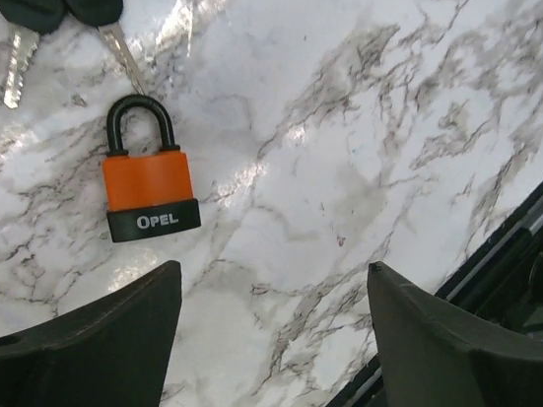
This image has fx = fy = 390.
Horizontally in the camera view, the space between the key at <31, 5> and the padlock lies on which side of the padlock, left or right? left
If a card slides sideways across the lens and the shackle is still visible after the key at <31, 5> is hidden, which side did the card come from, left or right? left
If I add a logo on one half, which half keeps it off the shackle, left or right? right
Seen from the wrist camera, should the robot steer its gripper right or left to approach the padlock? left
